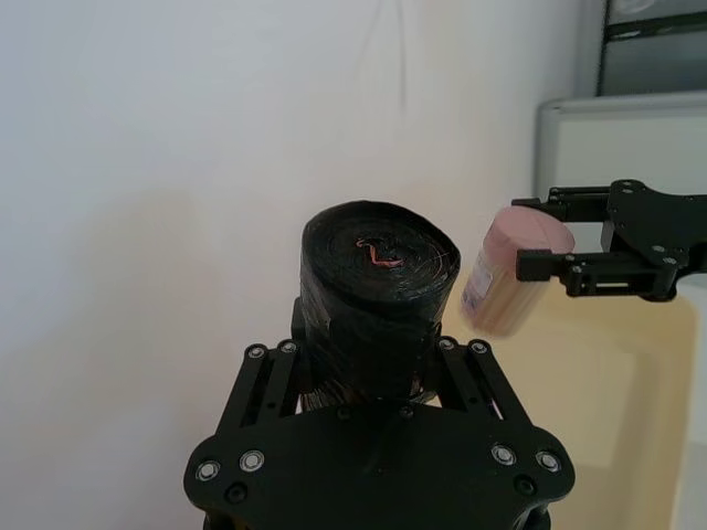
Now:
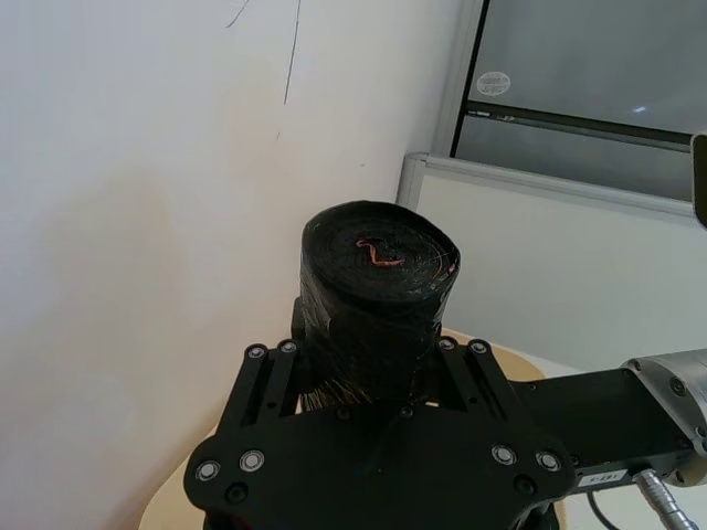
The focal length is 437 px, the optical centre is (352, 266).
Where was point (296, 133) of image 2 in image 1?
[415, 133]
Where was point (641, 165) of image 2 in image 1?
out of view
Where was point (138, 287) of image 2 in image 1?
hidden
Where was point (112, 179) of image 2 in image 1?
[295, 208]
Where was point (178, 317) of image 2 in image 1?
hidden
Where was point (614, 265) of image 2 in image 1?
out of view
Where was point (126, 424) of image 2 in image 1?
hidden
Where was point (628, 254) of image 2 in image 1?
out of view
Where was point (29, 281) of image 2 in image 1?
[264, 276]
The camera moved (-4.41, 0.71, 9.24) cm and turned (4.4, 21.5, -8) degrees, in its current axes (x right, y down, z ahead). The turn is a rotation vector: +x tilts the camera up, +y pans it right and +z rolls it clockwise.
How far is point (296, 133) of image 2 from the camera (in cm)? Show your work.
In image 1: (415, 133)
Lens distortion: small
Without the rotation = (415, 133) rotated by (-4.4, -21.5, 8) degrees = (265, 166)
Shift in y = 166 - 133 = 33 px
Pixels from centre = 166 - 266 = -100 px
Depth = (focal length × move down - pixels from centre × move ahead) / shift = (437 × 0.71 - (-100) × 9.24) / 33 = (310.27 - (-924)) / 33 = 1234.27 / 33 = 37.4 cm
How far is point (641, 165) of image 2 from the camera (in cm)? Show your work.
In image 1: out of view, so can't triangulate
Depth by eye ≈ 102.1 cm
